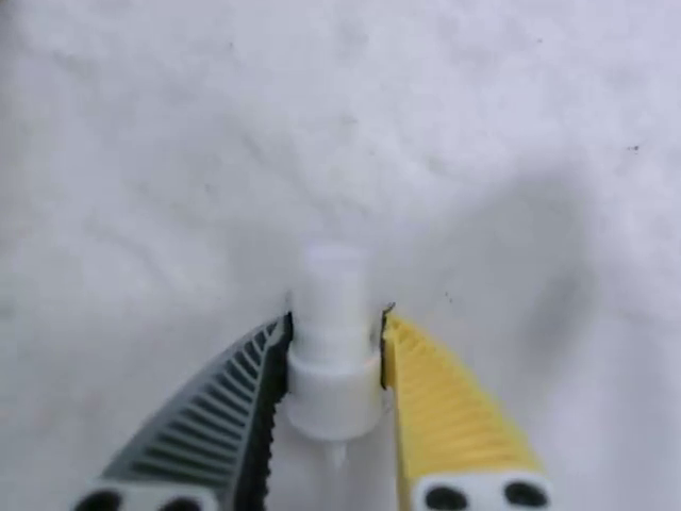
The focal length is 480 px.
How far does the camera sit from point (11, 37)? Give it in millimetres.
about 117 millimetres
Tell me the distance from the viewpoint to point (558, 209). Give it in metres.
about 0.137 metres
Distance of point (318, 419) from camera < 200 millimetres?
yes
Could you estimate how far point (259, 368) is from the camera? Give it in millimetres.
about 107 millimetres
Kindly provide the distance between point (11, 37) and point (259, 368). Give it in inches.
about 4.0 inches
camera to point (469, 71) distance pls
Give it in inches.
about 5.1 inches
